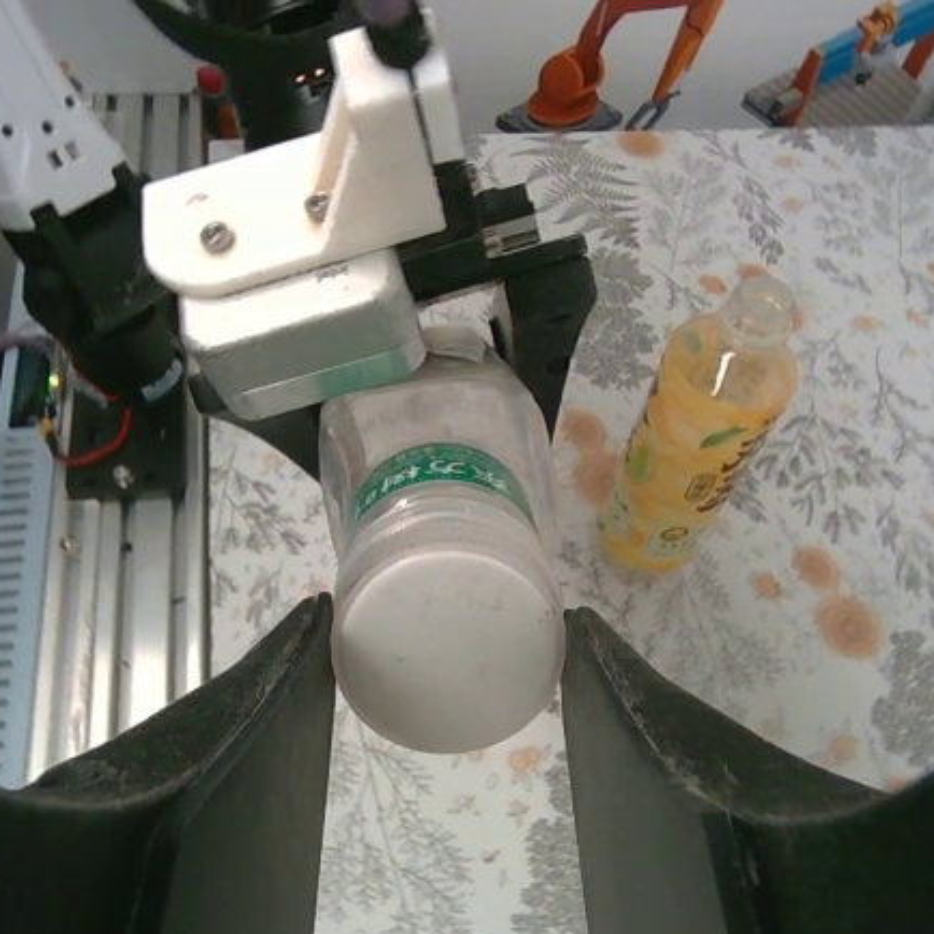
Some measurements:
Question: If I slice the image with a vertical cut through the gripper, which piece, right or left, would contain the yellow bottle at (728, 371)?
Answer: right

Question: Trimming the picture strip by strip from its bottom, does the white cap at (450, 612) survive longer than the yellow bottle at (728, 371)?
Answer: no

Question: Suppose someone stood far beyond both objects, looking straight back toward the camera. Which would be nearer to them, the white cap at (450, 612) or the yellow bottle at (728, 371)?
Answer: the yellow bottle

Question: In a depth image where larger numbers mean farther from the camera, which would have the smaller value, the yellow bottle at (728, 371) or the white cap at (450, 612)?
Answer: the white cap

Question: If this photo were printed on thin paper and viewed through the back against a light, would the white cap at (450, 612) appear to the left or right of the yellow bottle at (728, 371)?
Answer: right

